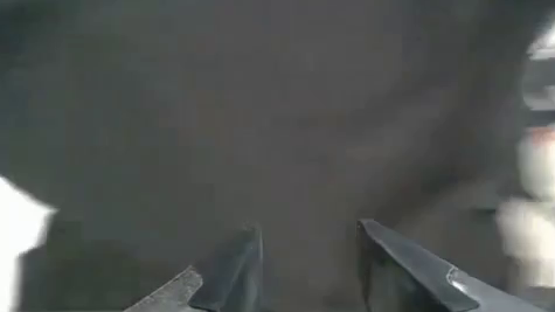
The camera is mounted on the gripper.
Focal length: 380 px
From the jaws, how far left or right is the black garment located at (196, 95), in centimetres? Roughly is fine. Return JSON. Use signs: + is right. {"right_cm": -6}
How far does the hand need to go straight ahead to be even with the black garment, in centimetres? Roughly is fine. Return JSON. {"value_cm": 17}
